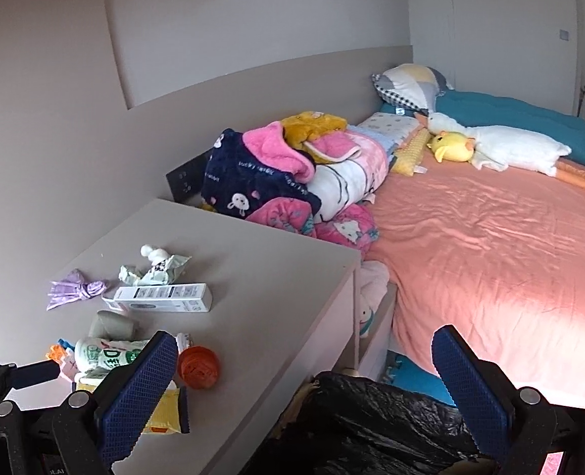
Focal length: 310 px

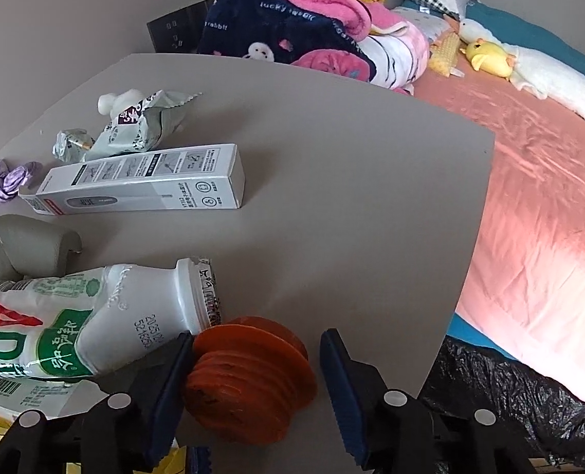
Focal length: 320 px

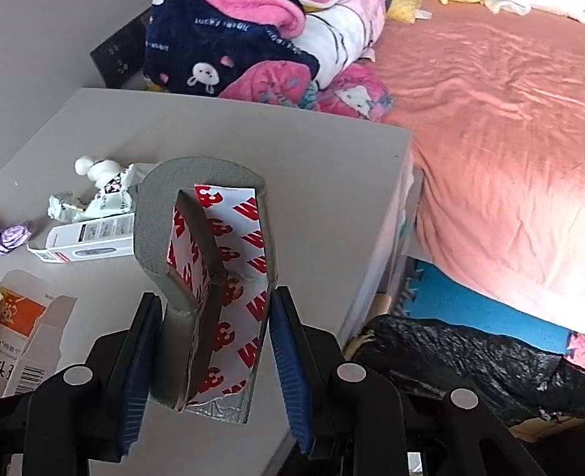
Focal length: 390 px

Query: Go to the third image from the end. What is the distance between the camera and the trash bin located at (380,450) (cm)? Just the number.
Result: 39.2
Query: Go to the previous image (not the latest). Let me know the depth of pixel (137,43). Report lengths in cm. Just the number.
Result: 38.6
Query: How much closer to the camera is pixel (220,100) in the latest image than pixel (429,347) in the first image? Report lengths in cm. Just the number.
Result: 40.9
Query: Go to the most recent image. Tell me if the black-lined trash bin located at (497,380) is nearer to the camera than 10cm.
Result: no
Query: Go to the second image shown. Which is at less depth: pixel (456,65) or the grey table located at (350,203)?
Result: grey table located at (350,203)
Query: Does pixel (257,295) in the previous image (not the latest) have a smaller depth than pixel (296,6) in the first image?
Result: yes
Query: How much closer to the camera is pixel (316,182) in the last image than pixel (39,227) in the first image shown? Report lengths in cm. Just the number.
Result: 11.7
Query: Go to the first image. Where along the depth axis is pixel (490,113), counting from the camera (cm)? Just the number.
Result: 133.8
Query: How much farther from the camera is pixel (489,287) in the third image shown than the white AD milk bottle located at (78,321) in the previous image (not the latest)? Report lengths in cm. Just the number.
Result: 78.7
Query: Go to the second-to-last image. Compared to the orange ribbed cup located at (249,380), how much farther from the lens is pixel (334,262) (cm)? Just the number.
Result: 6.8
